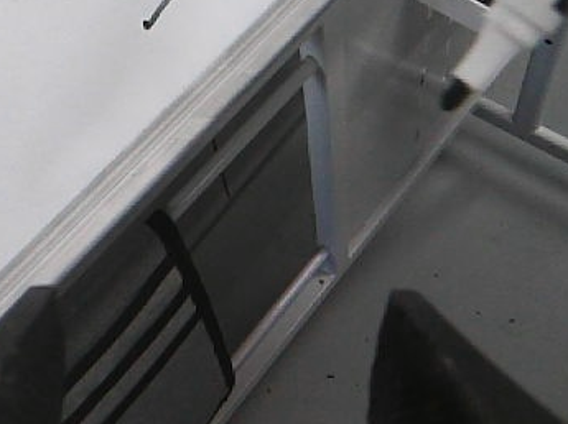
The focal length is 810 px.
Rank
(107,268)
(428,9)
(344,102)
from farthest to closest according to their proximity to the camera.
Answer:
(428,9) → (344,102) → (107,268)

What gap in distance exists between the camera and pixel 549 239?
1.20 metres

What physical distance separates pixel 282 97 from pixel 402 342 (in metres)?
0.39

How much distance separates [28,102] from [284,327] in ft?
1.52

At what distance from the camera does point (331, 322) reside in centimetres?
116.7

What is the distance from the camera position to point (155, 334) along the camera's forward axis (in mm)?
486

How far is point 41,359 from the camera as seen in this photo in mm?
99

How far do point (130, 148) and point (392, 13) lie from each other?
0.29m

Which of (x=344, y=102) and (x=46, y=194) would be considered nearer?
(x=46, y=194)

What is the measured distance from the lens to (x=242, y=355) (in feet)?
2.25

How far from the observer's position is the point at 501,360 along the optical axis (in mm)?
1124

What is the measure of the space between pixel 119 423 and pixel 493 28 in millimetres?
403

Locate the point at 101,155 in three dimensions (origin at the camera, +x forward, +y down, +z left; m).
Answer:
(0.316, -0.022, 0.072)

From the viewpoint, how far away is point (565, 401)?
1093mm

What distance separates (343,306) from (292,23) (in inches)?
33.52

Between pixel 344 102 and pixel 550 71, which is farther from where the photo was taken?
pixel 550 71

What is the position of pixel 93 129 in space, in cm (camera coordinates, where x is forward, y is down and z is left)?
(31.2, -3.2, 7.5)

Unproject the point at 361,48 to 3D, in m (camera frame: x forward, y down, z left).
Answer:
(0.532, -0.108, -0.051)

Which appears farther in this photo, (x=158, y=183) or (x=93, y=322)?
(x=93, y=322)

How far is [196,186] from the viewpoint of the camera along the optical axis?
0.45m

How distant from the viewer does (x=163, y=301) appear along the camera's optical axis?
47.4 centimetres

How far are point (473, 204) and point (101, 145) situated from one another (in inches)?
38.85

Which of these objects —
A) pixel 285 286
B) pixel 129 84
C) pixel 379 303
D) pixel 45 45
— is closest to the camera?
pixel 45 45
